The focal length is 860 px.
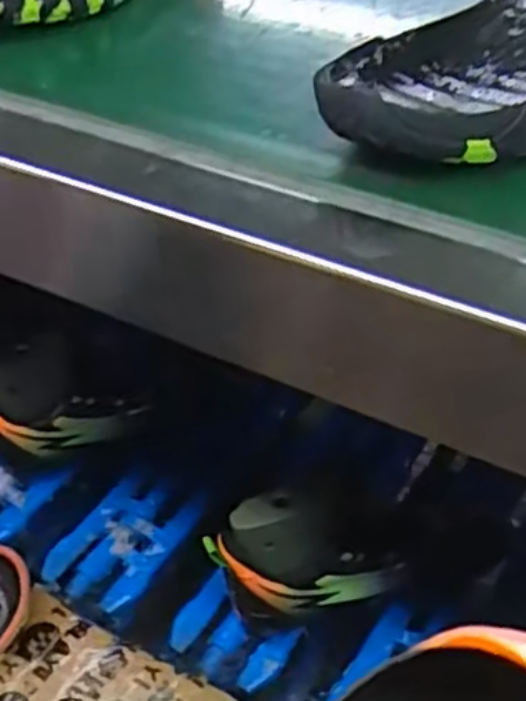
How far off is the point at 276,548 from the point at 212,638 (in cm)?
10.6

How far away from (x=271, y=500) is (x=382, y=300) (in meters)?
0.191

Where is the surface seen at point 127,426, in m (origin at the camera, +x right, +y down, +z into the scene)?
(-0.125, 0.072, 0.797)

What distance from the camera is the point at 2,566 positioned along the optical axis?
0.652m

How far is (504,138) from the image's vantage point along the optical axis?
37.0 cm

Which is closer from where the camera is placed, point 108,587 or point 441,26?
point 441,26

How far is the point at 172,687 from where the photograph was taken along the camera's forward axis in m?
0.611

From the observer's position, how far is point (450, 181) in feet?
1.268

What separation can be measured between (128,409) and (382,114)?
0.484 metres

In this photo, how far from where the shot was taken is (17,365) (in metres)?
0.763

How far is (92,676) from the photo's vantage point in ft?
2.044

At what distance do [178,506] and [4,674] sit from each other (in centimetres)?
21.4

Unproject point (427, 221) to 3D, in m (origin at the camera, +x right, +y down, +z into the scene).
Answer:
(0.069, -0.053, 0.364)

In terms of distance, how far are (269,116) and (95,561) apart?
445 millimetres

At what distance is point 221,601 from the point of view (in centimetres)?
68.8

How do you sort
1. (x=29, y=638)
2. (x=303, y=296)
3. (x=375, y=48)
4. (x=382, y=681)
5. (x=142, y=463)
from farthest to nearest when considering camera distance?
(x=142, y=463) > (x=29, y=638) > (x=303, y=296) > (x=375, y=48) > (x=382, y=681)

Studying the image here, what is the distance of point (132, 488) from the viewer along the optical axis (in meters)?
0.796

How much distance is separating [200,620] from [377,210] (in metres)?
0.431

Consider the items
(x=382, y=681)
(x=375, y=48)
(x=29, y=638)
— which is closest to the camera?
(x=382, y=681)

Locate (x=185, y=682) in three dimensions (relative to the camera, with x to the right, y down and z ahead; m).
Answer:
(-0.058, 0.246, 0.614)

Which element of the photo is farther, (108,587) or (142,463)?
(142,463)

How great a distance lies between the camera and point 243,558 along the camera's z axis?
619mm

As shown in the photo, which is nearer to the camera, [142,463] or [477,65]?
[477,65]
